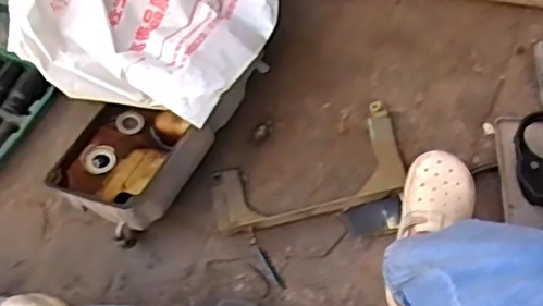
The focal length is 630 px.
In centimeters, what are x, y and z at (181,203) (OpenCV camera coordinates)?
(-14.3, 8.0, 101.4)

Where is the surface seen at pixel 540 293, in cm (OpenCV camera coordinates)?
(21.3, 11.1, 48.2)

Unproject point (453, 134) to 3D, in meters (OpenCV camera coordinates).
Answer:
(0.309, -0.032, 1.057)

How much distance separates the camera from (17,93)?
3.576ft

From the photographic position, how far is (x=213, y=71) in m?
0.89

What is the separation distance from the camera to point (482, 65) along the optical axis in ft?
3.72

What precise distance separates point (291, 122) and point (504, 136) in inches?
14.16

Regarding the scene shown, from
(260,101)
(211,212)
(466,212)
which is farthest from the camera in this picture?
(260,101)

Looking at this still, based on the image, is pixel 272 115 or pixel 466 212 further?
pixel 272 115

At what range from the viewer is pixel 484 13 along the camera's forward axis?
1202 mm

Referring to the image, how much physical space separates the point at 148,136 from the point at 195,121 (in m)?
0.19

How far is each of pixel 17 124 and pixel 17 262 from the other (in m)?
0.24

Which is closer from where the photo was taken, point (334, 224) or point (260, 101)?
point (334, 224)

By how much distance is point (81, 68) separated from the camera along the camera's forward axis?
96.3 cm

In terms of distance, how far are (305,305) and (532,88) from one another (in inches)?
22.04

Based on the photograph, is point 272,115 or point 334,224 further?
point 272,115

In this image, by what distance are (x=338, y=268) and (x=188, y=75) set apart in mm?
365

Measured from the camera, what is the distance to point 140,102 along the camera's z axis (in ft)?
3.27

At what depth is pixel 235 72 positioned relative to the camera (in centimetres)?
90.7

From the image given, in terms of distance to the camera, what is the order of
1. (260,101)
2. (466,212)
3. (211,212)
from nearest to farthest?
(466,212), (211,212), (260,101)

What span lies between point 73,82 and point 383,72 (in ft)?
1.71

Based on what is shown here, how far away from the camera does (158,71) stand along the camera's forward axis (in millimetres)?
880

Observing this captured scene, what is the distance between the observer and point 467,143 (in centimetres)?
105.0
